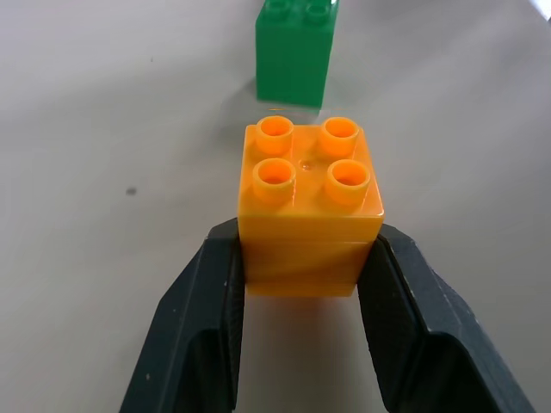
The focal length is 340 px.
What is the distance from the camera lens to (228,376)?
65 mm

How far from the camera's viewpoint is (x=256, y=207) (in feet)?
0.248

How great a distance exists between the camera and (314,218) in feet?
0.243

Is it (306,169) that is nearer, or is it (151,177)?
(306,169)

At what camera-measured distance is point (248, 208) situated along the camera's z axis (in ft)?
0.248

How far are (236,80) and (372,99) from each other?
0.068 m

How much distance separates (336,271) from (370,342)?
19mm

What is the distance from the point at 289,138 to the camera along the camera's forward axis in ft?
0.285

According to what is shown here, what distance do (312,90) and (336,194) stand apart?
0.303 feet

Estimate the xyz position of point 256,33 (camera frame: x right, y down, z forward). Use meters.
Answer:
(-0.008, -0.072, 0.138)

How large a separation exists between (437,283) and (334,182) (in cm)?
2.9

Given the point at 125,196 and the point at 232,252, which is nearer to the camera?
the point at 232,252

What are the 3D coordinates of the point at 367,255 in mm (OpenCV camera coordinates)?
(22, 12, 83)

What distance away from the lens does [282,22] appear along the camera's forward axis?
5.31 inches

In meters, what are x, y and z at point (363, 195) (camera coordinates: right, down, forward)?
(0.019, -0.003, 0.075)

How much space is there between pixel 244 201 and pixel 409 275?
38mm

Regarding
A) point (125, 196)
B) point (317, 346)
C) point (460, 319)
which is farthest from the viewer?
point (125, 196)

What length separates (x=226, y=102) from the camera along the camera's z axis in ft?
0.528

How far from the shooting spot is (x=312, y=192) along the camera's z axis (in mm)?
78

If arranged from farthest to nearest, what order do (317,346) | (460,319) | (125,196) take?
(125,196), (317,346), (460,319)

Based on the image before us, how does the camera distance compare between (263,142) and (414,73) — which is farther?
(414,73)

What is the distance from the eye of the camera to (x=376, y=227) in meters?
0.075

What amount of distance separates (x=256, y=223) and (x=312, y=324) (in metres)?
0.031
